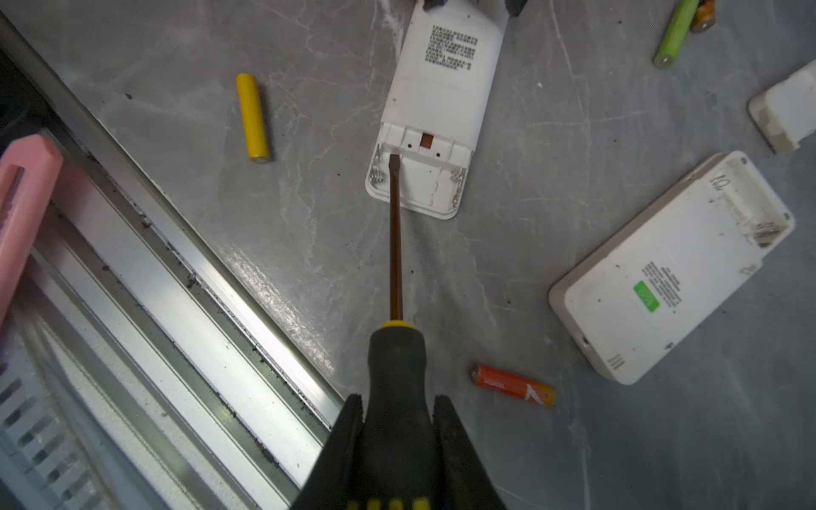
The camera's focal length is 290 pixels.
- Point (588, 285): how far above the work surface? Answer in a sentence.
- Relative to the work surface, the height of point (588, 285) is 0.7 inches.
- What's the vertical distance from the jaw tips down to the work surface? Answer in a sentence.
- The fingertips are 2.4 inches off the work surface.
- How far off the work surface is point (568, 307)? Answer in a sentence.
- Relative to the work surface, the height of point (568, 307) is 0.6 inches.
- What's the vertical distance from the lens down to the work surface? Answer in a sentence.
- The camera is 6.3 inches above the work surface.
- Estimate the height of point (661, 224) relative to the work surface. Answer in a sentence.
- Point (661, 224) is 0.7 inches above the work surface.
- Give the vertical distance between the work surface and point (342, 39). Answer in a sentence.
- Point (342, 39) is 0.0 inches above the work surface.
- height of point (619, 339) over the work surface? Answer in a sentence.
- Point (619, 339) is 0.7 inches above the work surface.
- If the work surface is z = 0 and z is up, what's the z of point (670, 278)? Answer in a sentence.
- Point (670, 278) is 0.7 inches above the work surface.
